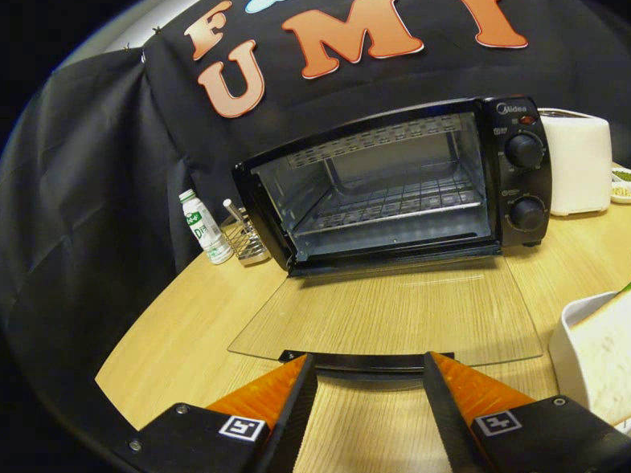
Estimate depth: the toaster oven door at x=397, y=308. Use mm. about 247 mm
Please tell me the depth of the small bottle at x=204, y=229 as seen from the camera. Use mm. about 507 mm
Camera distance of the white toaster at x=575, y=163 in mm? about 183 mm
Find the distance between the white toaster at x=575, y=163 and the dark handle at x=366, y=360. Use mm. about 341 mm
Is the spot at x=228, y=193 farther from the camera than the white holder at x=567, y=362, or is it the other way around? the spot at x=228, y=193
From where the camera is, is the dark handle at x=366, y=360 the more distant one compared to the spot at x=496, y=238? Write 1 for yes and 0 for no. 0
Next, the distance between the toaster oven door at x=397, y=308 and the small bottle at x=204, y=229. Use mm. about 418 mm
